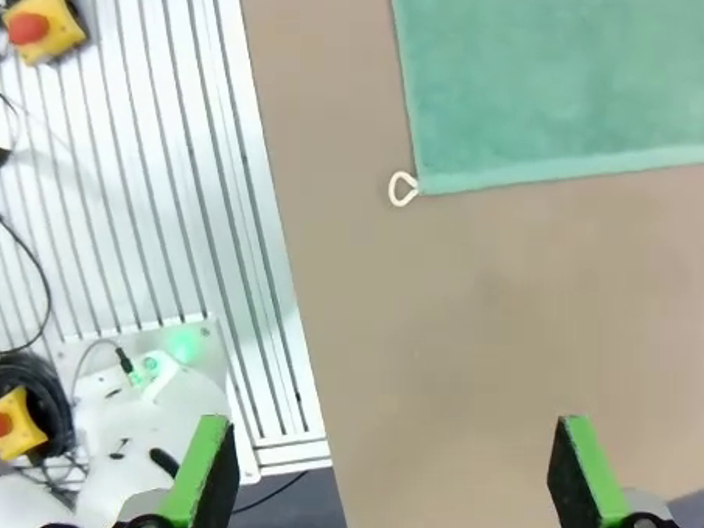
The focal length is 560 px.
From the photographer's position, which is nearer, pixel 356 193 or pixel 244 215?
pixel 356 193

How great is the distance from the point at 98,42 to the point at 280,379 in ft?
1.553

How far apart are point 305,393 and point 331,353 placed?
18.5cm

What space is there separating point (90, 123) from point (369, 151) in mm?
361

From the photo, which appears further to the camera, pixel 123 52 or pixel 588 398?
pixel 123 52

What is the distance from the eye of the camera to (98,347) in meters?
0.681

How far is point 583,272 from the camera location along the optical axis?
1.706 ft

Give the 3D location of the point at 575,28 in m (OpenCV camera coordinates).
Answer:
(0.204, -0.219, 0.462)

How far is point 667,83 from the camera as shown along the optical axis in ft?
1.549

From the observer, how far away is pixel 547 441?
0.568 meters

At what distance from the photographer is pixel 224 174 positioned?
636mm

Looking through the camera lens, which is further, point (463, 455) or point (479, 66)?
point (463, 455)

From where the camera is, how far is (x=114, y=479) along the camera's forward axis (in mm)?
482

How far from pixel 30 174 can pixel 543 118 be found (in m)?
0.602

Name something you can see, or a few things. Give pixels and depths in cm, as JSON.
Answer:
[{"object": "red emergency button", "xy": [34, 24], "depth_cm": 49.8}, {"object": "towel", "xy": [561, 38], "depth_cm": 46.4}]

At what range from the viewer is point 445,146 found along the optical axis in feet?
1.608

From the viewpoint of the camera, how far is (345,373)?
54.5 centimetres

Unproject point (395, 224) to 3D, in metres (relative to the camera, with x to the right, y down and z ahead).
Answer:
(0.039, -0.036, 0.509)
